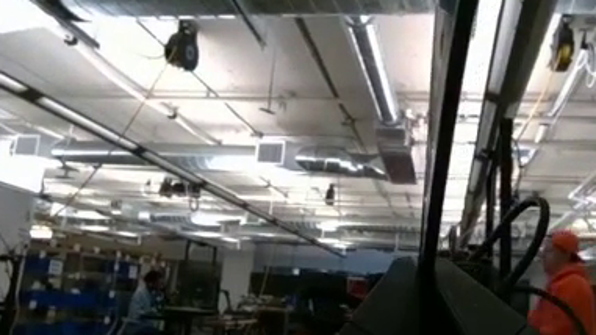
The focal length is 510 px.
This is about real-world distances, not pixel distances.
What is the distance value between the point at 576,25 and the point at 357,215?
3.35 metres

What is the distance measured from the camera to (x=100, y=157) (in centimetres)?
525.9

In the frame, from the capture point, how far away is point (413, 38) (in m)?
3.03

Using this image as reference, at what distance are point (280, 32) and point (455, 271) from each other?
3.28 m

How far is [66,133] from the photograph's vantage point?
5.26 metres

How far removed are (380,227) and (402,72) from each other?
2.50 m

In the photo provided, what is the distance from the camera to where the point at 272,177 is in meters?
5.62

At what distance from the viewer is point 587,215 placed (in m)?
4.74

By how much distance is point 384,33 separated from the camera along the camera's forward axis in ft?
9.98

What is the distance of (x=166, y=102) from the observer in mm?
4424

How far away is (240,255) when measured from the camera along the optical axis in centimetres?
577.4

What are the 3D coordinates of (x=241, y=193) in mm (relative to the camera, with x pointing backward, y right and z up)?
(-5767, -596, -292)

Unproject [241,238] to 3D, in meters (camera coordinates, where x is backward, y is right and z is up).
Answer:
(-5.819, -0.607, -0.803)

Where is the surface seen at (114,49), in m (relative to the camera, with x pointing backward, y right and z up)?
(-3.715, -1.216, 0.795)

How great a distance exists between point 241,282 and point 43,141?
236.8 cm

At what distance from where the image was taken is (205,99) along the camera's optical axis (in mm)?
4322

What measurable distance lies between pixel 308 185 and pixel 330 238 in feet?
2.10

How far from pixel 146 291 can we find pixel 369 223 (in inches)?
97.60
